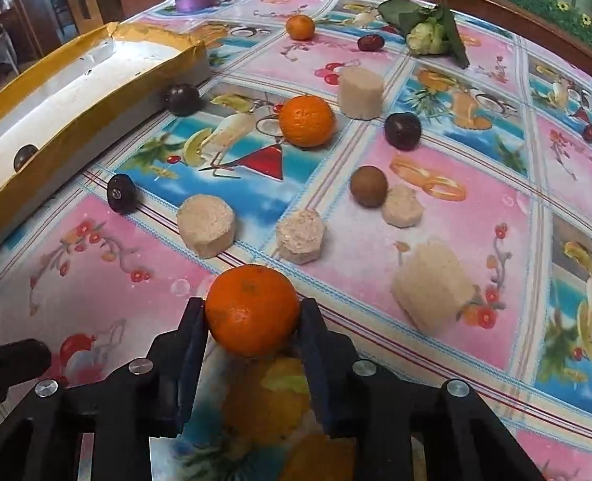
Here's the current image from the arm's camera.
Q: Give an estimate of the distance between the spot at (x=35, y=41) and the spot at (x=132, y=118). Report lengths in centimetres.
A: Estimated: 392.3 centimetres.
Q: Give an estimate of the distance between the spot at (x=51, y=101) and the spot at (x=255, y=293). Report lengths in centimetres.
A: Estimated: 34.5 centimetres.
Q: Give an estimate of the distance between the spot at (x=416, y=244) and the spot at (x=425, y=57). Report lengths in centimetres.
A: Estimated: 25.4 centimetres.
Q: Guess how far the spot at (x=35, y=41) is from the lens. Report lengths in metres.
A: That's 2.122 metres.
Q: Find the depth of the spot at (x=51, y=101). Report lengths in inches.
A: About 10.0 inches from the camera.
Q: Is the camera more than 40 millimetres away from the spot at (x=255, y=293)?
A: Yes
